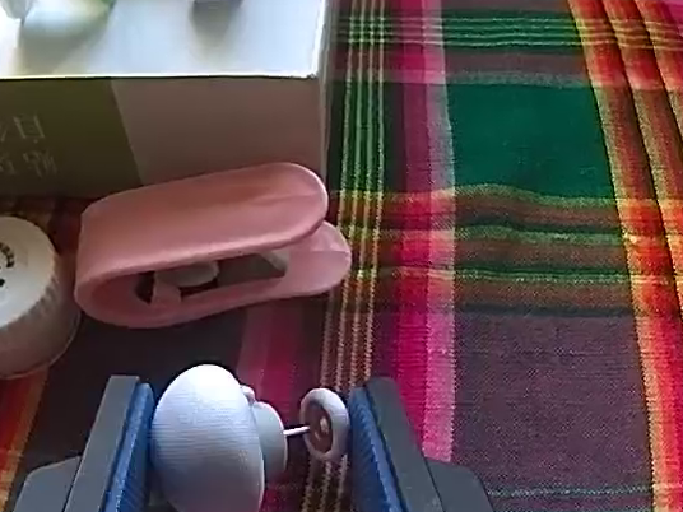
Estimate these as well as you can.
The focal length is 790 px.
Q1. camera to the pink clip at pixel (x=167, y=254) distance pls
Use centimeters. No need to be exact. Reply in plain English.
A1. The z-distance from the camera to the pink clip at pixel (x=167, y=254) is 13 centimeters.

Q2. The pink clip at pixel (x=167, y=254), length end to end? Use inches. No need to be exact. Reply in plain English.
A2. The longest side of the pink clip at pixel (x=167, y=254) is approximately 2 inches.

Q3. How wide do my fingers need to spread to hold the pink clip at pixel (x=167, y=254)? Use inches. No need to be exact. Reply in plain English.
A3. The real width of the pink clip at pixel (x=167, y=254) is roughly 1 inch.

